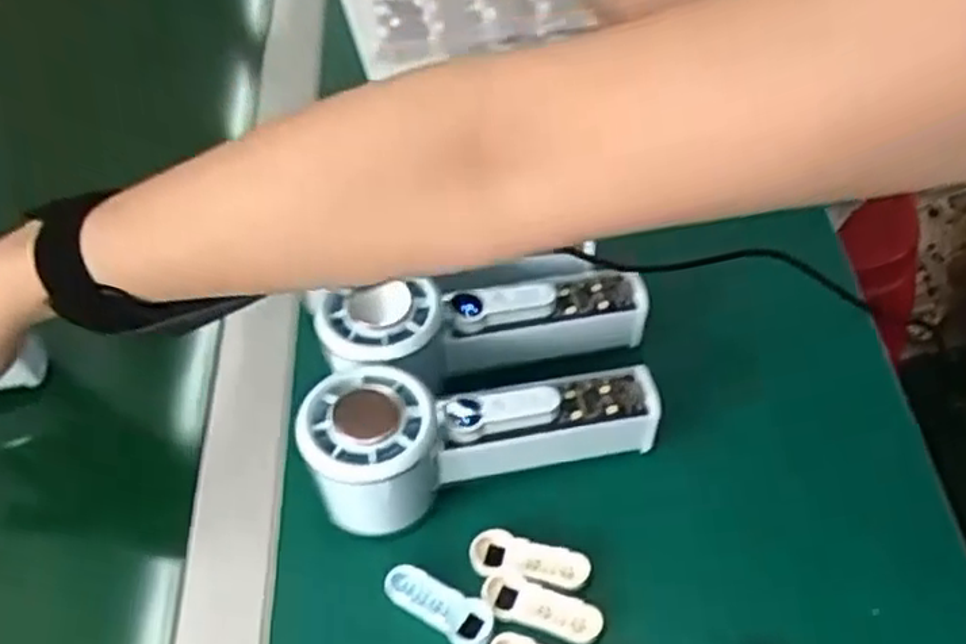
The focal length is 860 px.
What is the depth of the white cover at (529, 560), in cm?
36.8
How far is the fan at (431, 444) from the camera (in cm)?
37.8
